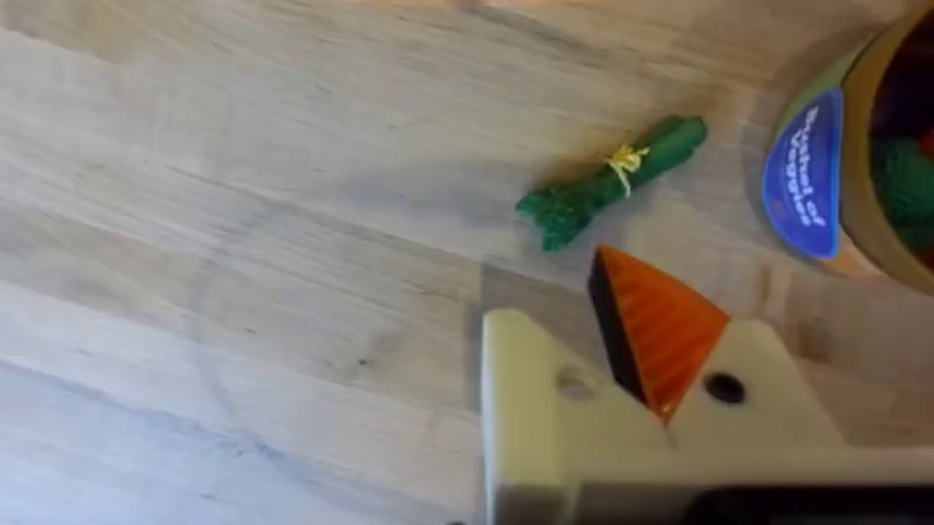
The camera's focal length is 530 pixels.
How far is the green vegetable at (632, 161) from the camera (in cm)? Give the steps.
Physical size ~ 11.0 cm
Endpoints: (537, 225), (700, 117)
Size in pixels = sqrt((700 - 537)**2 + (225 - 117)**2) = 196 px
Depth = focal length * physical size / size in pixels = 530 * 11.0 / 196 = 29.7 cm
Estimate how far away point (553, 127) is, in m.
0.313
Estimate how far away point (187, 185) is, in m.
0.320
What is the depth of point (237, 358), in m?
0.312
